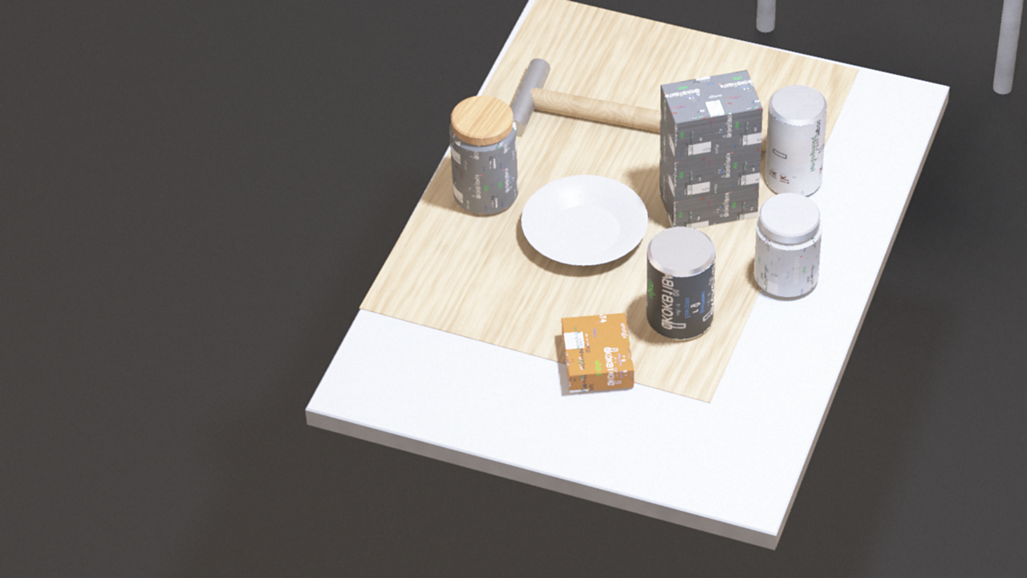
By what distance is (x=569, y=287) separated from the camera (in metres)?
3.209

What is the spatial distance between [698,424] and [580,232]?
1.013 feet

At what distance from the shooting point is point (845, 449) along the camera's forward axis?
3866 millimetres

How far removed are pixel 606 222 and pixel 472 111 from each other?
0.201 meters

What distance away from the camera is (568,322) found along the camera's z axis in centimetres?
313.5

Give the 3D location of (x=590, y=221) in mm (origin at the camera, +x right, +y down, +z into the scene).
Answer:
(87, -76, 3273)

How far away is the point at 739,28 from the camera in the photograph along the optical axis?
175.17 inches

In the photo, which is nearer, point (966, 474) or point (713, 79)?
point (713, 79)

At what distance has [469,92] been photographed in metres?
4.368

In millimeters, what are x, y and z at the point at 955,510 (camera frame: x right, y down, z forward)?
(583, 292, 3790)

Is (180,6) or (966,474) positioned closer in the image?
(966,474)

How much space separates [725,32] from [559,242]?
1.270 metres

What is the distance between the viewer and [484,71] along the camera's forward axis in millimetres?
4399

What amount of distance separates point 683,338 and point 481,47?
4.535ft

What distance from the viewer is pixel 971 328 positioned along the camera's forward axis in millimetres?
4009

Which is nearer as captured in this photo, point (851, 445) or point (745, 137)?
point (745, 137)

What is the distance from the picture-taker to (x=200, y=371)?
399.7 centimetres
